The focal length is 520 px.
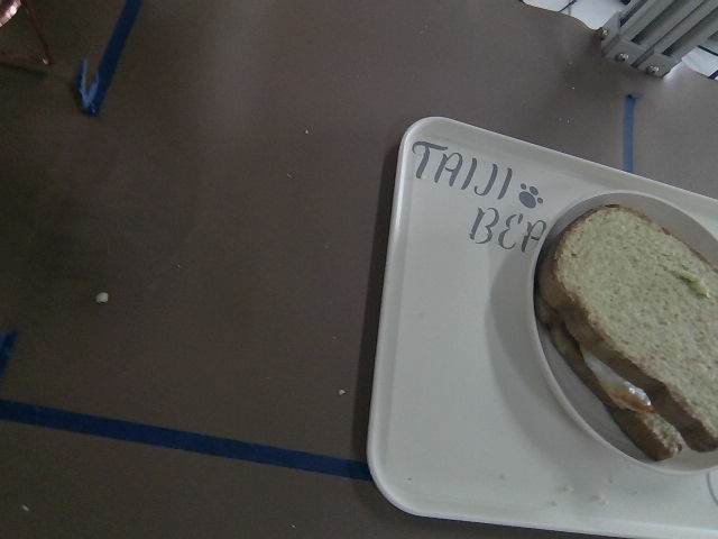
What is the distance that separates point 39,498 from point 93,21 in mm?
292

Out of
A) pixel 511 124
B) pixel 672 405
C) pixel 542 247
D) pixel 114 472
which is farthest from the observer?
pixel 511 124

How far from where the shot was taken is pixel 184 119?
0.34m

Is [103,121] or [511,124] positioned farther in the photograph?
[511,124]

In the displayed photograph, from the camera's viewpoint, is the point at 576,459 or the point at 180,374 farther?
the point at 576,459

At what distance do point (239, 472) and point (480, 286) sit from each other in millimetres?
195

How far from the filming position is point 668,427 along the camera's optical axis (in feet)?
1.08

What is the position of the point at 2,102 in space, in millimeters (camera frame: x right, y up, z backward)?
(-215, 103, -313)

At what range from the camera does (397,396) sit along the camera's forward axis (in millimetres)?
323

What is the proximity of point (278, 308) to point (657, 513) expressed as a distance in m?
0.28

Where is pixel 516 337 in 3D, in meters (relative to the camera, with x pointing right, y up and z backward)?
(0.107, -0.044, -0.357)

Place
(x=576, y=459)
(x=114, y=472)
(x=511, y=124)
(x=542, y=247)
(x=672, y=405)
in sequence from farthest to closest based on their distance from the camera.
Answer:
(x=511, y=124) → (x=542, y=247) → (x=576, y=459) → (x=672, y=405) → (x=114, y=472)

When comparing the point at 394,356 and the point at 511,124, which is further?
the point at 511,124

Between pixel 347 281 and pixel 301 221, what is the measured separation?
4.9 cm

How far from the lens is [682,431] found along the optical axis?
32.1 cm

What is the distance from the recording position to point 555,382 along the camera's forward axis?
0.35m

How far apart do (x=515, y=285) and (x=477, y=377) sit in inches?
2.91

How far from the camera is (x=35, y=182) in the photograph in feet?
1.00

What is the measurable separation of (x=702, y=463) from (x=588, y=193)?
20.4 centimetres

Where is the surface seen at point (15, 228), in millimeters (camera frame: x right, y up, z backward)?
(-195, 25, -295)

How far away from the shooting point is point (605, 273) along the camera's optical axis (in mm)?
334

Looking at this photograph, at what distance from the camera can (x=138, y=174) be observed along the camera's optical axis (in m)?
0.32

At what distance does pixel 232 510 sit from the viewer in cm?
28.3
